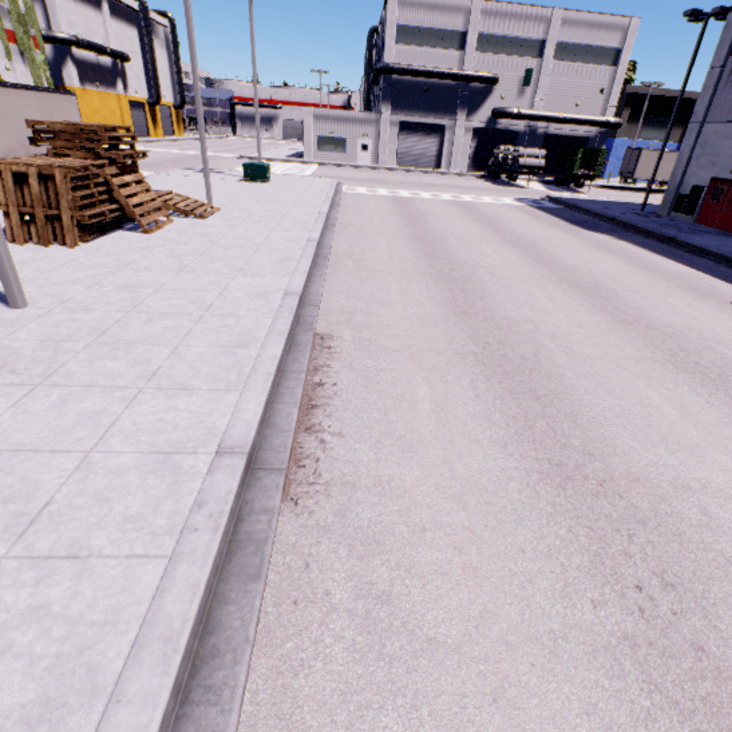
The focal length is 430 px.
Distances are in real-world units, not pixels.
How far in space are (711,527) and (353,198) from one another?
23305mm

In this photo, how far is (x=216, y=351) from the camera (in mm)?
6635

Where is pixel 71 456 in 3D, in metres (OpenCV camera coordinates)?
(-2.95, 0.92, 4.47)

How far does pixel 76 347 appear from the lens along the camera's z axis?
21.4ft

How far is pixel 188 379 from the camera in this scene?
588 cm

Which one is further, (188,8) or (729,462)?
(188,8)

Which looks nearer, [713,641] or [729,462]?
[713,641]

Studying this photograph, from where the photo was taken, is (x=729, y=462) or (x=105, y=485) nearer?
(x=105, y=485)

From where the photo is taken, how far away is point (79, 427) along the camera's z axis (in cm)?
489

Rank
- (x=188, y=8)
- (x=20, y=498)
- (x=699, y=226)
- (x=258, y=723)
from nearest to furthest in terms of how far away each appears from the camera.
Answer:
(x=258, y=723) < (x=20, y=498) < (x=188, y=8) < (x=699, y=226)

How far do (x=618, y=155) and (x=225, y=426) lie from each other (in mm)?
68904

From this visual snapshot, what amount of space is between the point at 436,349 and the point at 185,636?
18.9ft

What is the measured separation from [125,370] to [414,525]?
4.44 meters

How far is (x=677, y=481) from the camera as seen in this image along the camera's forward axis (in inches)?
193

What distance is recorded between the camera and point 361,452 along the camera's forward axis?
5.11 metres

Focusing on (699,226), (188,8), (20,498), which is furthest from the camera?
(699,226)

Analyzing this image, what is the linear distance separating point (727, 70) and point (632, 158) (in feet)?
74.4

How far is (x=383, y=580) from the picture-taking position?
3.67m

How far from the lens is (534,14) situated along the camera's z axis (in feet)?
134

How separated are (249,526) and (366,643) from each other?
147 cm

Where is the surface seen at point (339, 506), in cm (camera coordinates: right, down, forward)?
(-26, 143, 437)

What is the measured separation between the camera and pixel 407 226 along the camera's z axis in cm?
1793

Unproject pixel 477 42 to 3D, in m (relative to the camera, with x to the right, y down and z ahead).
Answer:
(11.09, -32.08, 41.94)
